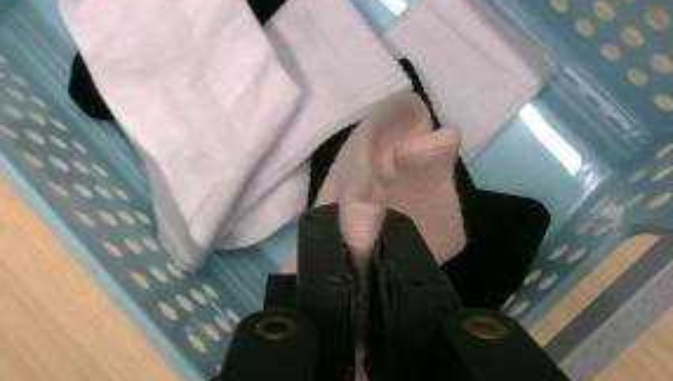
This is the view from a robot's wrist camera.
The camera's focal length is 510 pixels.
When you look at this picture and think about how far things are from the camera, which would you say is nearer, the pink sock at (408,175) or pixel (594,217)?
The pink sock at (408,175).
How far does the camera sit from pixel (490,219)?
0.228 meters.
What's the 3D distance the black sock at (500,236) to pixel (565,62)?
0.087 meters.
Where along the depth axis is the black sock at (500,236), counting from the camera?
0.224 meters.
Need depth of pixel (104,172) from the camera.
0.228 meters.
